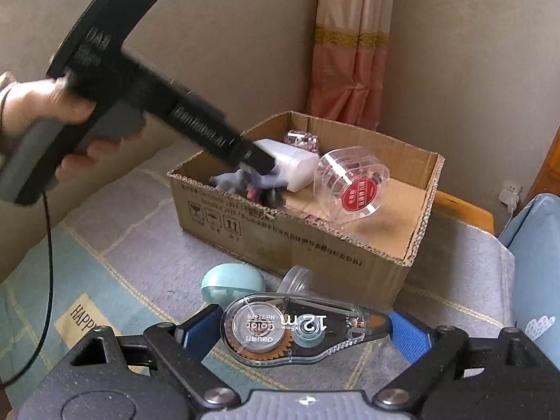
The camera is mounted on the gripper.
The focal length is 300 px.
Which sits in front relative to the camera, the correction tape dispenser at (295, 328) or the cardboard box at (301, 243)?
correction tape dispenser
how wide would u say the correction tape dispenser at (295, 328) is
I need it in millimetres. Digits only.
32
